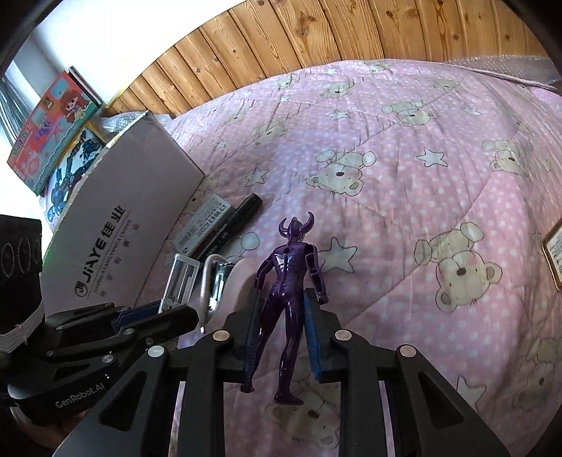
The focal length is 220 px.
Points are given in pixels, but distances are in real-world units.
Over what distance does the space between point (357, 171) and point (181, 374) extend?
0.187 meters

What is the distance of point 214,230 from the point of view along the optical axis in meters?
0.191

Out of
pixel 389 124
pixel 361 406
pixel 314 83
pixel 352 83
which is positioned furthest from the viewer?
pixel 314 83

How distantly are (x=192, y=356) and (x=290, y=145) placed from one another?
0.224 m

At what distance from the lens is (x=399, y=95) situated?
0.207 m

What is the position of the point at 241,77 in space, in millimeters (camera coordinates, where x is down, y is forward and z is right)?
(-395, 417, -98)

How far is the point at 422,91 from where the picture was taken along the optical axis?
19.6 cm

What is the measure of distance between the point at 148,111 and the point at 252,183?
149 mm

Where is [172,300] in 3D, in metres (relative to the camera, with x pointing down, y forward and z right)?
(0.042, 0.131, -0.074)

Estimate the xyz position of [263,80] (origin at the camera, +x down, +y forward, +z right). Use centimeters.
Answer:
(-36.4, 40.0, -4.0)

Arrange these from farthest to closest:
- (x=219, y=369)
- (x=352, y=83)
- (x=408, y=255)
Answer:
(x=352, y=83)
(x=408, y=255)
(x=219, y=369)

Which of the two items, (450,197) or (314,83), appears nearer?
(450,197)

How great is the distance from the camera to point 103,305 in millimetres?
127

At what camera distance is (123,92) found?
0.477m

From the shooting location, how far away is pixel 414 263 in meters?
0.119

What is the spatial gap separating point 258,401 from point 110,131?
921mm

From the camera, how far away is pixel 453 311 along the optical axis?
0.302 ft

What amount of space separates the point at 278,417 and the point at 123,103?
95.3cm

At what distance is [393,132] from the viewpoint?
0.590 feet

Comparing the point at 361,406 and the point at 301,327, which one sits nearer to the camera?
the point at 361,406

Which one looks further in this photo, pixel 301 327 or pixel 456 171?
pixel 456 171

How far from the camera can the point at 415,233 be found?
0.419 ft
